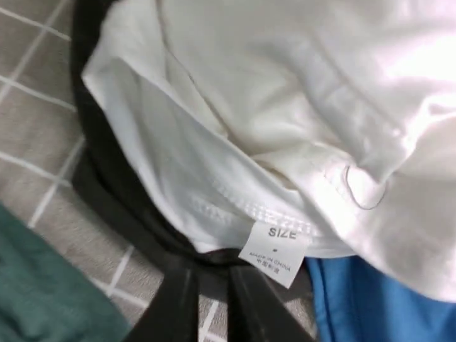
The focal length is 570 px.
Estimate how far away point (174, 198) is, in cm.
24.2
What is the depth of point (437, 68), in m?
0.183
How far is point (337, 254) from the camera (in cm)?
23.2
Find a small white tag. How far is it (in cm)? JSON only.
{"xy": [274, 248], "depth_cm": 23.3}
